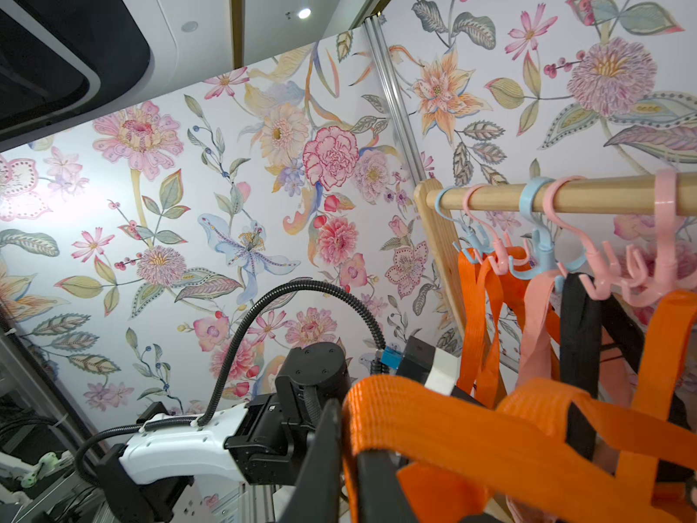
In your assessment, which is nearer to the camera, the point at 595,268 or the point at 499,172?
the point at 595,268

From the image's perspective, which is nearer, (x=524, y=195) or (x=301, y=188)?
(x=524, y=195)

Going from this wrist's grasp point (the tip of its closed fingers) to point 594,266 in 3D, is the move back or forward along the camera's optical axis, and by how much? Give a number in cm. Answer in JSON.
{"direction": "forward", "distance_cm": 18.7}

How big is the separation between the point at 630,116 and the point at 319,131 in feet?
1.965

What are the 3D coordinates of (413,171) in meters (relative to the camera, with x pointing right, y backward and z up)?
(0.187, -0.844, 0.248)

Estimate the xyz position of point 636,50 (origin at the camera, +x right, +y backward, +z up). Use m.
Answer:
(0.362, -0.361, 0.246)

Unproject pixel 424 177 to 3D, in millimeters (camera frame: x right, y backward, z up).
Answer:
(220, -844, 230)

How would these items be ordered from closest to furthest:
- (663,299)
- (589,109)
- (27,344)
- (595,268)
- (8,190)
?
(663,299) < (595,268) < (589,109) < (8,190) < (27,344)

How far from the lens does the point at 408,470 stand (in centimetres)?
21.3

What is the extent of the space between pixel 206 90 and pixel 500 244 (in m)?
0.675

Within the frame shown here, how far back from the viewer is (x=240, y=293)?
759 mm

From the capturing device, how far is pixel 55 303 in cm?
62.8

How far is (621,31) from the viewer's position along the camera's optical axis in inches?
14.35

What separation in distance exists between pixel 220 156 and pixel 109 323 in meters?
0.440

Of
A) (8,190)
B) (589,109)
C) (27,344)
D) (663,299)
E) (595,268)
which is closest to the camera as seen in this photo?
(663,299)

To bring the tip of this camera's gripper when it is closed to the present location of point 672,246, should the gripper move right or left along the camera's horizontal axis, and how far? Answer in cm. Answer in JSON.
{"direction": "right", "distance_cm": 25.0}

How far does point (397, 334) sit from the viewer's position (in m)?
0.941

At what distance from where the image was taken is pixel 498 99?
0.549 m

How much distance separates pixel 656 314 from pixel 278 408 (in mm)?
361

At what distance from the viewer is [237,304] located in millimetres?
761

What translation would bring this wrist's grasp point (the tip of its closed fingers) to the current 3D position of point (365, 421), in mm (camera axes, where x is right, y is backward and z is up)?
(5, 13, 6)

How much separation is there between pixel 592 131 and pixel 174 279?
86.2 centimetres

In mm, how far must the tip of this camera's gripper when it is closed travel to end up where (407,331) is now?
890

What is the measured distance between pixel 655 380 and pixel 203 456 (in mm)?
441

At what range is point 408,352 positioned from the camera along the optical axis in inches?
9.93

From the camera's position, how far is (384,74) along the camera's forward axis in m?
0.761

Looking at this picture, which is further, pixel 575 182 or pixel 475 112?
pixel 475 112
